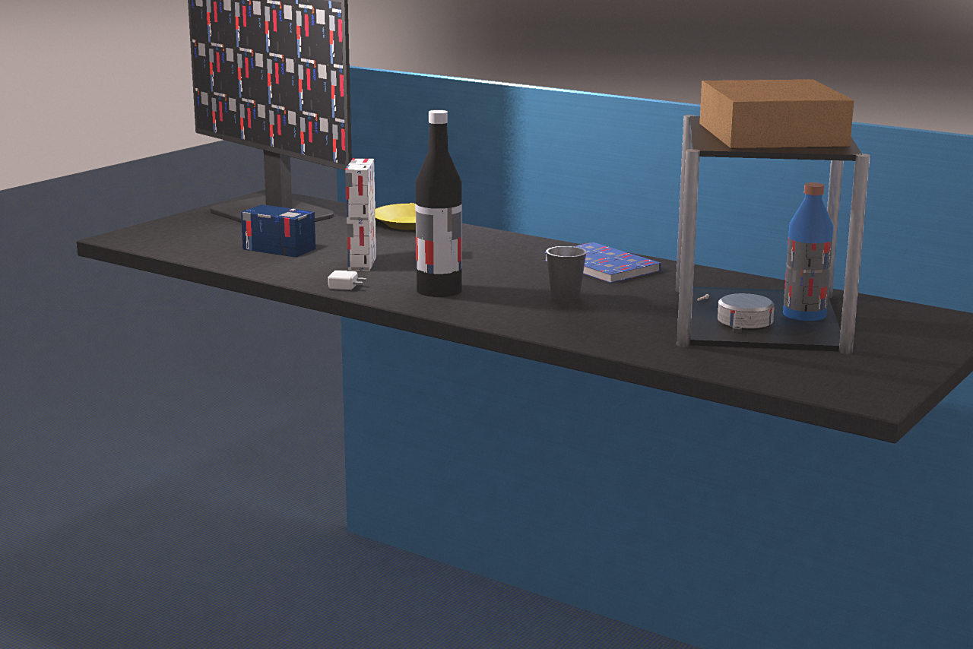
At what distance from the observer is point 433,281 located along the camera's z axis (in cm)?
240.3

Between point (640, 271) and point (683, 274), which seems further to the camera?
point (640, 271)

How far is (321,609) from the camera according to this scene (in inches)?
128.68

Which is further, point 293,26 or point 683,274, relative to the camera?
point 293,26

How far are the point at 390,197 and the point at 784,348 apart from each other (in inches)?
52.39

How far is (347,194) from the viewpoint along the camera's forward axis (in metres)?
2.512

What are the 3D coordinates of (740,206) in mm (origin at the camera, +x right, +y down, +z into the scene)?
(486, -227, 2798)

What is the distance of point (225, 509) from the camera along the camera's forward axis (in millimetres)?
3755

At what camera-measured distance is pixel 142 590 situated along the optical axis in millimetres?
3347

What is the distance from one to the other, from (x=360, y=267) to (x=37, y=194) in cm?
492.8

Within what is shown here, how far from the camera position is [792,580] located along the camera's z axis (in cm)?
294.8

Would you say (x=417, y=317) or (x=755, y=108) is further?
(x=417, y=317)

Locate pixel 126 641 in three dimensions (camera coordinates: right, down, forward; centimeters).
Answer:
(-77.4, 68.0, 313.8)

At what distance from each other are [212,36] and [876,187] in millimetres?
1338

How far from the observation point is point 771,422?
2.880 m

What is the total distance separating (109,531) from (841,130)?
2.247m

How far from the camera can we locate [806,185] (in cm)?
223.1
